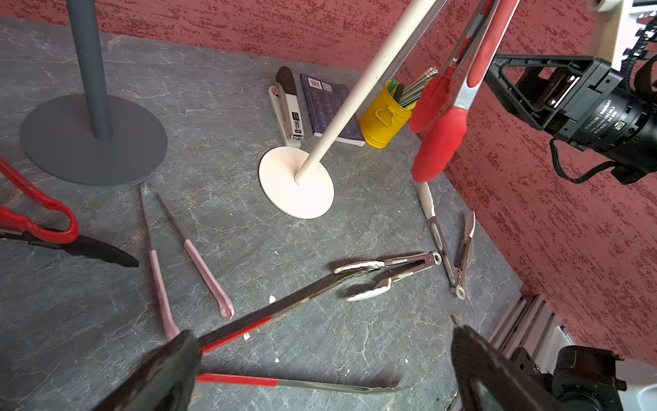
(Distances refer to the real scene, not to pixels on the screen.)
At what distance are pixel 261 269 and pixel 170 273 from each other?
0.104m

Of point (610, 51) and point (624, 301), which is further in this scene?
point (624, 301)

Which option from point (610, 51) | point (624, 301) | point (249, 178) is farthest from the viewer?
point (624, 301)

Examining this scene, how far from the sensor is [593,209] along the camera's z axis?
564 mm

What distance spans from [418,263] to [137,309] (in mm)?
434

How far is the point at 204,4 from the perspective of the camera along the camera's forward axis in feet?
1.471

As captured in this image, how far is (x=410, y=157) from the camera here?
0.693 meters

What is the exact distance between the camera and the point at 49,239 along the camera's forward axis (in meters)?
0.224

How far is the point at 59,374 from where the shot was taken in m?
0.219

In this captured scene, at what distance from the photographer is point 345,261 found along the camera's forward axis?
422 mm

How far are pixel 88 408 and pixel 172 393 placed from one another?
225 millimetres

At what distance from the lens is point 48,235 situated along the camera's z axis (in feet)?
0.725

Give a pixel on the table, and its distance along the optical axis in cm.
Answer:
[359, 345], 36.5 cm

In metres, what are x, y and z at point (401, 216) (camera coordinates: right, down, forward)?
(0.154, 0.020, 0.550)

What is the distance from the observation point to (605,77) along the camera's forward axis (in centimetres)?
22.7

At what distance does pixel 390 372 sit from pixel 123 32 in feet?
2.175

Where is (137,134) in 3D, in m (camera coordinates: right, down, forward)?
(-0.260, -0.091, 0.346)

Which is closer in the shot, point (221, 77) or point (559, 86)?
point (559, 86)
